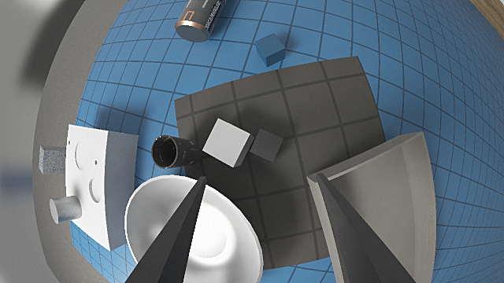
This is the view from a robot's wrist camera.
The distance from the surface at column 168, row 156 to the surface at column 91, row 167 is 12.7 centimetres.
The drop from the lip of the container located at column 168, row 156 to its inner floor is 5.4 centimetres.
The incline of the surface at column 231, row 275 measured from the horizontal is 48 deg.
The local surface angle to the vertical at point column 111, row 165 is 0 deg.
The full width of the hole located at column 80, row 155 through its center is 4.6 centimetres.
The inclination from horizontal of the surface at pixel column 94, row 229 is 0 deg.
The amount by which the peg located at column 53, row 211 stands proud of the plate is 4.8 centimetres.
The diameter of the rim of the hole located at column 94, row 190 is 3.5 centimetres.
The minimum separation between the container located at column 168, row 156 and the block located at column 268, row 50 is 13.0 centimetres.
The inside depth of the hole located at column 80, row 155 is 0.3 centimetres.
